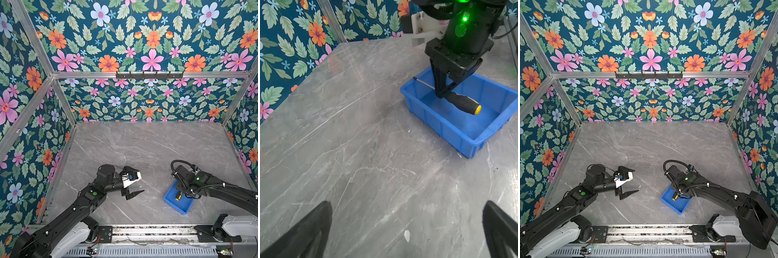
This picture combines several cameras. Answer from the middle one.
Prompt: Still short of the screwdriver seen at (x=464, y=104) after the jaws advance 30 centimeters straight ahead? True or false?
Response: false

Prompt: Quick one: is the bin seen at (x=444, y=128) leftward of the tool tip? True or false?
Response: false

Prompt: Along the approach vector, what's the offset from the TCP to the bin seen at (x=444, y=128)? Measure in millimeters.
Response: 181 millimeters

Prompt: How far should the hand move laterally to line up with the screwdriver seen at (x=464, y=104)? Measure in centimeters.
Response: right by 9 centimeters

